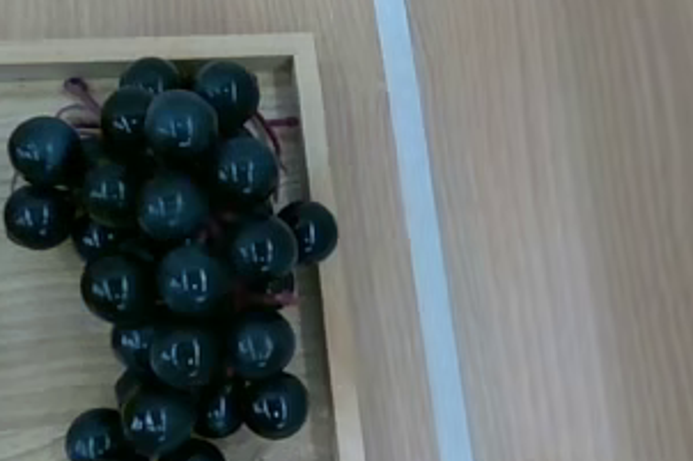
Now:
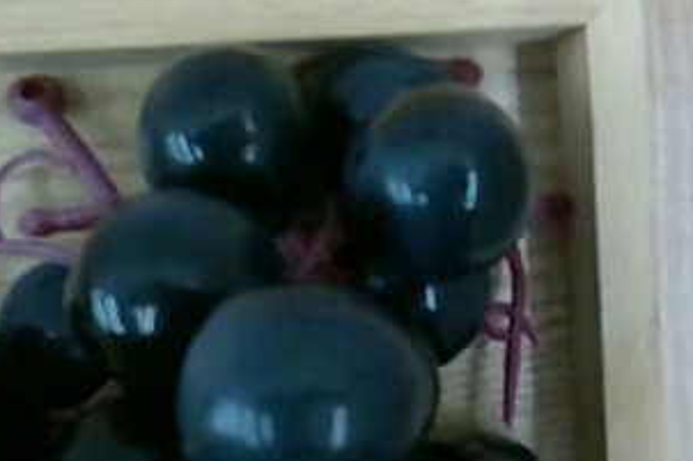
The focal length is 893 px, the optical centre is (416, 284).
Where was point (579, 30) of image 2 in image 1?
[291, 58]
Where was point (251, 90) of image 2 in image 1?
[166, 73]
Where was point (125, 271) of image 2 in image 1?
[122, 116]
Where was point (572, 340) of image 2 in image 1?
[302, 187]
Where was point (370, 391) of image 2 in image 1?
[204, 129]
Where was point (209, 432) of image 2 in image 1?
[153, 140]
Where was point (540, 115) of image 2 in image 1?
[285, 98]
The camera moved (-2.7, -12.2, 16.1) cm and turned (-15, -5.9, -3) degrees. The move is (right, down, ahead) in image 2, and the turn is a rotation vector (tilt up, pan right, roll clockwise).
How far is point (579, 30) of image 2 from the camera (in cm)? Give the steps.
Match in image 1: (291, 58)
Lens distortion: small
Corrected for the turn = (291, 58) rotated by (15, 5.9, 3) degrees = (395, -216)
Shift in y = -216 - 30 = -246 px
Pixels from centre = -216 - 284 = -500 px
Depth = (focal length × move down - pixels from centre × move ahead) / shift = (893 × (-12.2) - (-500) × 16.1) / (-246) = (-10894.6 - (-8050)) / (-246) = -2844.6 / (-246) = 11.6 cm
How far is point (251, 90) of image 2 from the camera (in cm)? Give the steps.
Match in image 1: (166, 73)
Lens distortion: small
Corrected for the turn = (166, 73) rotated by (15, 5.9, 3) degrees = (261, -200)
Shift in y = -200 - 90 = -290 px
Pixels from centre = -200 - 284 = -484 px
Depth = (focal length × move down - pixels from centre × move ahead) / shift = (893 × (-12.2) - (-484) × 16.1) / (-290) = (-10894.6 - (-7792.4)) / (-290) = -3102.2 / (-290) = 10.7 cm
